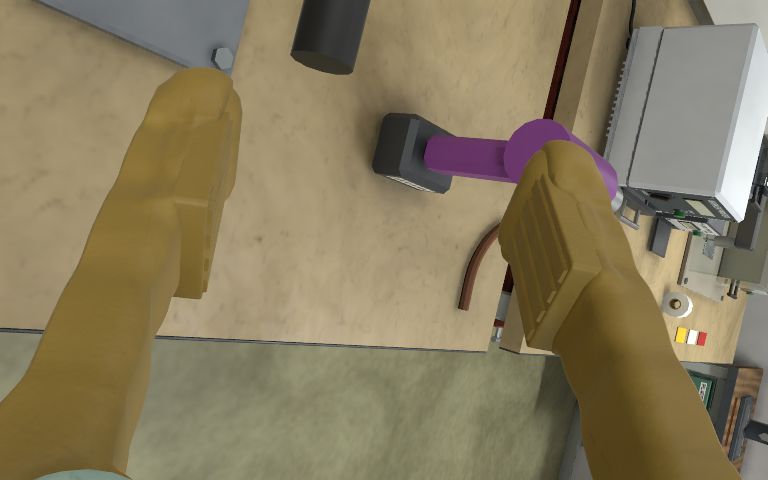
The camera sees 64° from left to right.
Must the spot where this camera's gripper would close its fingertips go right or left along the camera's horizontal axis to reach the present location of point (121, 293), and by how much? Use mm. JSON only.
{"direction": "left", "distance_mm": 33}

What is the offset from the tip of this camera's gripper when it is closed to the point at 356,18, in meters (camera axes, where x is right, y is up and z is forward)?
(-0.008, 0.058, 0.070)

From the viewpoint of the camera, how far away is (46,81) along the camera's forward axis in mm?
367

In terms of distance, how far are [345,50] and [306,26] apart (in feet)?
0.049

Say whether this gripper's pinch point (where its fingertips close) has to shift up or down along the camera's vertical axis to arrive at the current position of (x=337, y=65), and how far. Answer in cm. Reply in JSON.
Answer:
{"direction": "up", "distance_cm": 4.4}

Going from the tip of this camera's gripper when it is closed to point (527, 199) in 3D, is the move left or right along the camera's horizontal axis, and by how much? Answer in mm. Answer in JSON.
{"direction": "right", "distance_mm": 32}

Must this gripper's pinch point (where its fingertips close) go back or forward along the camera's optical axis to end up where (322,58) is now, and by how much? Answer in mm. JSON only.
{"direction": "forward", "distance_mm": 70}

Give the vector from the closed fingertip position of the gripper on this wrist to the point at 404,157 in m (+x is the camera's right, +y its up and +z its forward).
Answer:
(0.020, 0.061, 0.434)

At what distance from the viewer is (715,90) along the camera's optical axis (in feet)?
2.996

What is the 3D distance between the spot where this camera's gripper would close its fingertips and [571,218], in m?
0.042

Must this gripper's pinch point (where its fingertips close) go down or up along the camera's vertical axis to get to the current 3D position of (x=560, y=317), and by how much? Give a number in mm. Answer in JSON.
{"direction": "down", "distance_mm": 29}

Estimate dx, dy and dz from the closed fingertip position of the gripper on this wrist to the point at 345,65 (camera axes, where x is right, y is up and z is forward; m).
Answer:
(-0.012, 0.043, 0.072)

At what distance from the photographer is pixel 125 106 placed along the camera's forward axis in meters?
0.406

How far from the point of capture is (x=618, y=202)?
0.584m

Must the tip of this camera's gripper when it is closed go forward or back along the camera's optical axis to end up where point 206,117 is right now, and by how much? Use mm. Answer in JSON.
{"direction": "back", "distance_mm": 23}

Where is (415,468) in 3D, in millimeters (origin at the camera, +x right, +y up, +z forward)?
(120, -870, 2353)

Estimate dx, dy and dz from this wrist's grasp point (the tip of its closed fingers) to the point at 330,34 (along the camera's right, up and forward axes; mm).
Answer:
(-16, 51, 66)

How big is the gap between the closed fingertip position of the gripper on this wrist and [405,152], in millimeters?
440

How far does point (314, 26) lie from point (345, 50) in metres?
0.012

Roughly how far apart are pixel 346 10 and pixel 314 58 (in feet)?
0.061
